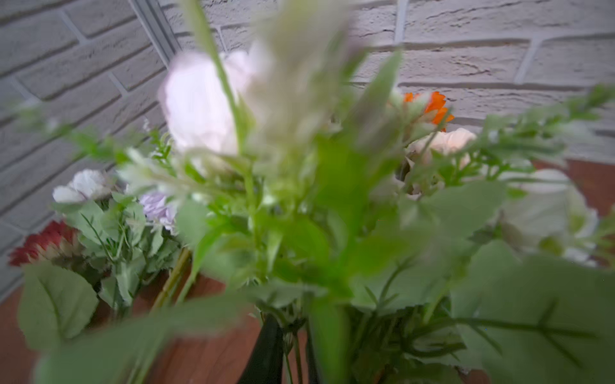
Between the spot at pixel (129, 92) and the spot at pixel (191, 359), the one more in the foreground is the spot at pixel (191, 359).
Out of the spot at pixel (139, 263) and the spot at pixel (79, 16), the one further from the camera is the spot at pixel (79, 16).
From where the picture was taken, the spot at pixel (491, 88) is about 27.1 centimeters away.
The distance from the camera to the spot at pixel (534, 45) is 23.1 centimeters.
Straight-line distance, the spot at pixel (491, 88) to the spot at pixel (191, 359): 44.4 centimeters.
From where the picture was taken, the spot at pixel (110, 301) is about 23.5 centimeters away.
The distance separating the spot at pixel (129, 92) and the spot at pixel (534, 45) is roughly 64.6 centimeters.
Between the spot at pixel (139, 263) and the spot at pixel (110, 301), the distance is 5.4 centimeters.
